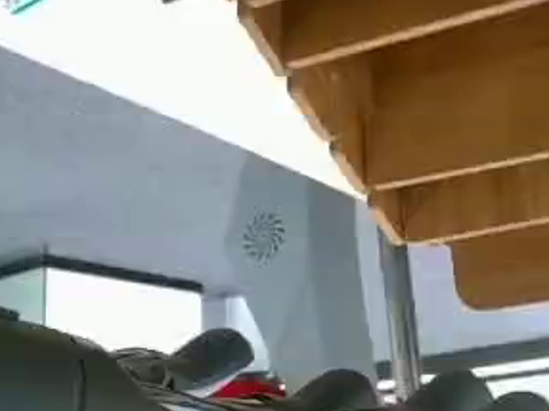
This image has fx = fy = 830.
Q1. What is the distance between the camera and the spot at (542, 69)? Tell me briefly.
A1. The spot at (542, 69) has a depth from the camera of 0.226 meters.

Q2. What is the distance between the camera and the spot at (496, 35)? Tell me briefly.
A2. The spot at (496, 35) has a depth from the camera of 0.236 meters.

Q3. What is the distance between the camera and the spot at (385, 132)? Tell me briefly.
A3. The spot at (385, 132) has a depth from the camera of 0.243 meters.

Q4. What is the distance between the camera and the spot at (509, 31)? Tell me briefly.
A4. The spot at (509, 31) has a depth from the camera of 0.234 meters.

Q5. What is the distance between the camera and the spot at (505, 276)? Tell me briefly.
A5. The spot at (505, 276) has a depth from the camera of 0.266 meters.

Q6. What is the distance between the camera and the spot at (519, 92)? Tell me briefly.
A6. The spot at (519, 92) has a depth from the camera of 0.227 meters.

